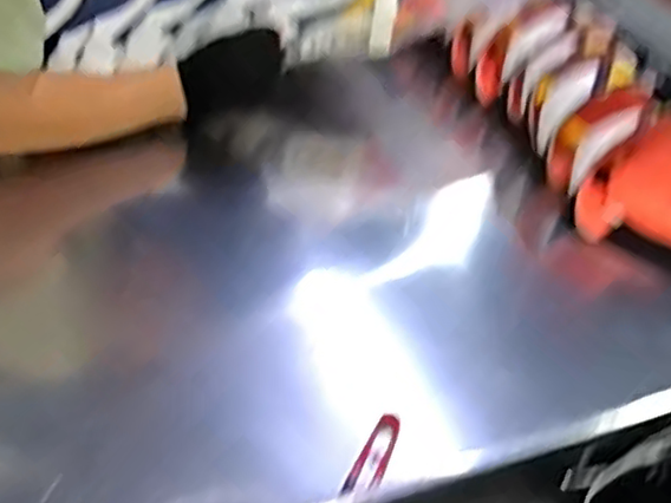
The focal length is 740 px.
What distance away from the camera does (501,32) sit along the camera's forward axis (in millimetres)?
930

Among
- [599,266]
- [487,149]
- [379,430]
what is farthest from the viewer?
[487,149]

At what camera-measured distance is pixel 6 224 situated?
30.60 inches

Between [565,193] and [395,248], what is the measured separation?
0.924 ft

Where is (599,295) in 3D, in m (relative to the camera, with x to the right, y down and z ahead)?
(0.305, 0.052, 0.877)

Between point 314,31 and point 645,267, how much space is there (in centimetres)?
45.5

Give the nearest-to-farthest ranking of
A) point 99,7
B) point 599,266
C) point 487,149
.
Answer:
point 99,7, point 599,266, point 487,149

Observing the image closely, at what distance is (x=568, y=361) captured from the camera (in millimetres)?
902

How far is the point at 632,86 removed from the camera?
78.1 centimetres

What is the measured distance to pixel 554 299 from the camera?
89.3 centimetres

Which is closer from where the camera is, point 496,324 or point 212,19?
point 212,19

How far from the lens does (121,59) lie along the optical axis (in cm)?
76.7

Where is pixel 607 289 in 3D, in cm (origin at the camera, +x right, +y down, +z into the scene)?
(31.3, 4.5, 87.3)

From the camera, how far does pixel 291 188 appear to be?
0.96m

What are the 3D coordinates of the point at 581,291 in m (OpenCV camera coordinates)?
(0.286, 0.046, 0.881)

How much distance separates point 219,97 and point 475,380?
18.80 inches

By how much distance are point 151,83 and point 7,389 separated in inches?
17.37

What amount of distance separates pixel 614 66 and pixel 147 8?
497mm

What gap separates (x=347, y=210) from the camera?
3.376ft

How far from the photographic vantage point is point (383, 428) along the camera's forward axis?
1.872 ft

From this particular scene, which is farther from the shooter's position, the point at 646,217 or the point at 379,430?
the point at 646,217

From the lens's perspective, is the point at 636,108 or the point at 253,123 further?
the point at 253,123

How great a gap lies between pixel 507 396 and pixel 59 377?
0.57m
